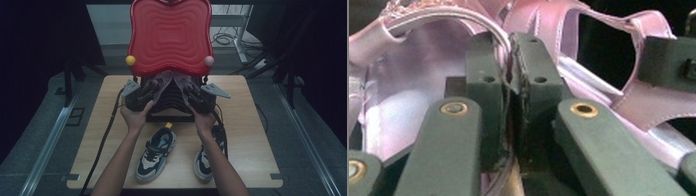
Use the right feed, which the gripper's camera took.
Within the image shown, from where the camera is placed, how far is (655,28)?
17.4 centimetres

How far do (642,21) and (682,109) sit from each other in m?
0.049

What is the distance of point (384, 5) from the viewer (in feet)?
0.787

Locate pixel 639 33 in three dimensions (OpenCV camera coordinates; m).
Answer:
(0.059, -0.033, 0.174)

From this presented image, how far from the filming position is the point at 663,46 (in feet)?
0.535

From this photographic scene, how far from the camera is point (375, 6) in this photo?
0.234 meters

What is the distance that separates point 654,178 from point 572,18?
0.499ft

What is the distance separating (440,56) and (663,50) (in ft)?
0.346

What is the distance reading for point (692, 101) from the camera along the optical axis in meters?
0.177

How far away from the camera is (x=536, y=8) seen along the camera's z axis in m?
0.185

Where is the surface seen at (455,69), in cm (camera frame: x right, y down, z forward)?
(-2.8, -1.2, 13.4)

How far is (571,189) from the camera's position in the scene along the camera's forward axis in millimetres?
78

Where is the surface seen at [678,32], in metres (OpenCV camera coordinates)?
(0.558, -0.241, 1.242)

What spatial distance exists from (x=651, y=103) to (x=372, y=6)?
0.660ft

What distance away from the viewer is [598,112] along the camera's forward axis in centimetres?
7.5

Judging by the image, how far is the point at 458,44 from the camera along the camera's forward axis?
0.135 m
